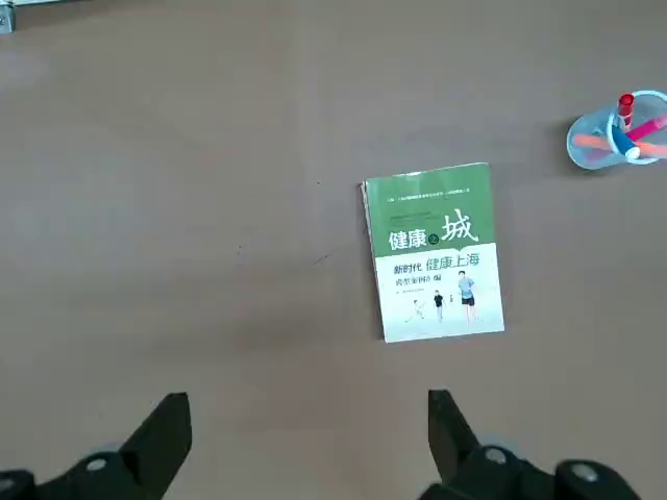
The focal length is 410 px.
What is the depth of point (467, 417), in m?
0.637
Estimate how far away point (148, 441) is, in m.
0.111
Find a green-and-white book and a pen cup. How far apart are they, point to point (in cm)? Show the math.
Green-and-white book: at (435, 251), depth ≈ 57.5 cm
Pen cup: at (617, 128), depth ≈ 52.5 cm
Gap in the image plane ≈ 27.9 cm
Depth gap = 57.5 - 52.5 = 5.0 cm
Total distance = √(gap in the image plane² + depth gap²) = √(27.9² + 5.0²) = 28.3 cm
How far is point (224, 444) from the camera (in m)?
0.655
